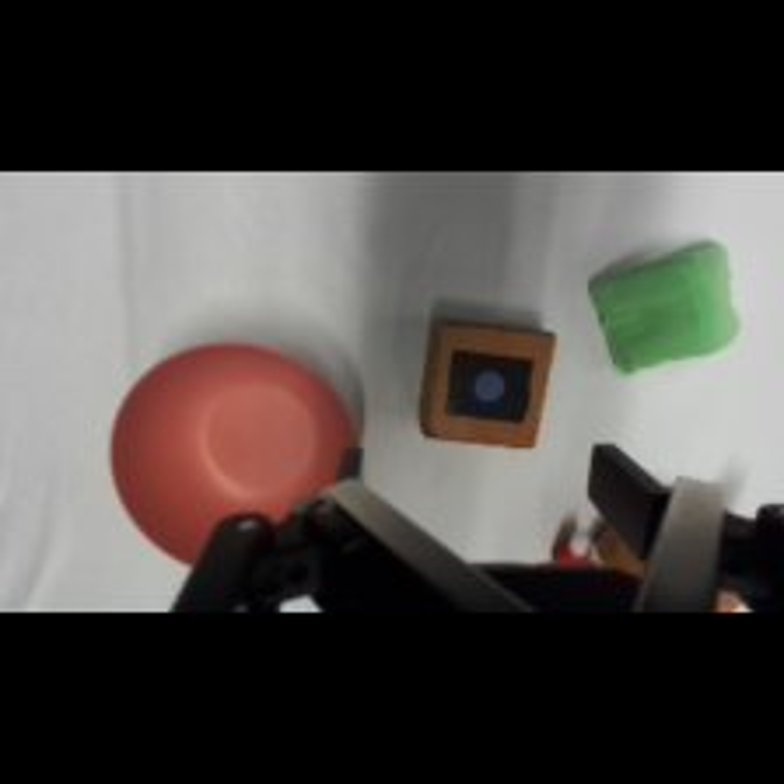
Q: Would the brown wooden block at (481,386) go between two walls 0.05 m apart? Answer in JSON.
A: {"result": false}
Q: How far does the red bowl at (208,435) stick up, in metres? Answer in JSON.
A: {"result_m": 0.06}
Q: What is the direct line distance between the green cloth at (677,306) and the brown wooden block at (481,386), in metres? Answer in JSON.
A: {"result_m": 0.15}
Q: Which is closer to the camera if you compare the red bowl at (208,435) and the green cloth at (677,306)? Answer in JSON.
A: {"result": "green cloth"}
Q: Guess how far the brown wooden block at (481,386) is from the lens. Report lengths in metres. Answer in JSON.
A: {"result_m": 0.31}
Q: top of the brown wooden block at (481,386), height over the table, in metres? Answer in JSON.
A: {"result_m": 0.04}
